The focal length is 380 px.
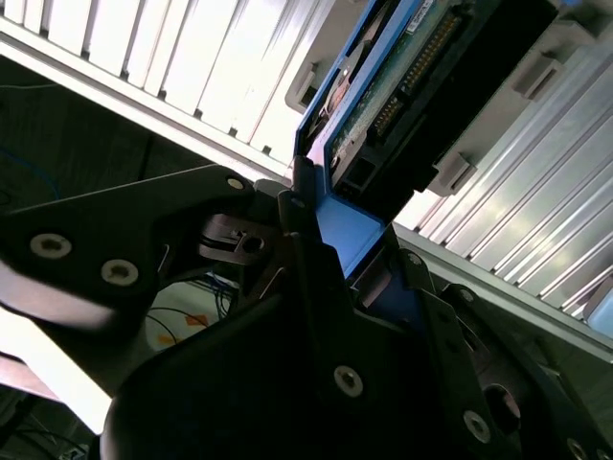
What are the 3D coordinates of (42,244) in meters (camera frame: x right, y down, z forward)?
(-0.048, 0.003, 0.069)

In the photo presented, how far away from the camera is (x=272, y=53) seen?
0.36 meters

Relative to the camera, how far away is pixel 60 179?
1367 mm

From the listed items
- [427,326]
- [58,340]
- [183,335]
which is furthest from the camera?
[183,335]

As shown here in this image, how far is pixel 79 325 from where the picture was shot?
69mm

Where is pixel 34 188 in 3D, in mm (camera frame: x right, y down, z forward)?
(-1008, -147, 1390)

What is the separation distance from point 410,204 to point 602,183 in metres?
0.21

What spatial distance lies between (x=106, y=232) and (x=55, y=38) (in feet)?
1.30

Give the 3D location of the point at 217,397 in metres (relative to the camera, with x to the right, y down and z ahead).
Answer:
(-0.014, 0.027, 0.061)

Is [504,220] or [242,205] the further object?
[504,220]

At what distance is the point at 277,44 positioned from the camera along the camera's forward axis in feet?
1.17

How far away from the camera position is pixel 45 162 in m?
1.34

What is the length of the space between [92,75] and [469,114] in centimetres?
39.6

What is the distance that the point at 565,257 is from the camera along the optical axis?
0.46 meters

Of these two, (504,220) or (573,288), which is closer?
(504,220)

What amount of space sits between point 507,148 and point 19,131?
1508 mm

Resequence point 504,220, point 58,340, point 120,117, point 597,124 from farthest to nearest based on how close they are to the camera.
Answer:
1. point 120,117
2. point 504,220
3. point 597,124
4. point 58,340

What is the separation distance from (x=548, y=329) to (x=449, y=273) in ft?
0.58

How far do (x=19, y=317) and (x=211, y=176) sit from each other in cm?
5.7

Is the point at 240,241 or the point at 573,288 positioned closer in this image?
the point at 240,241

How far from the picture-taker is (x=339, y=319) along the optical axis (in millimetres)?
78

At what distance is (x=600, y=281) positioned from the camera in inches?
18.50

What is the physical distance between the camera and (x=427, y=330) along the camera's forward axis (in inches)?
3.53
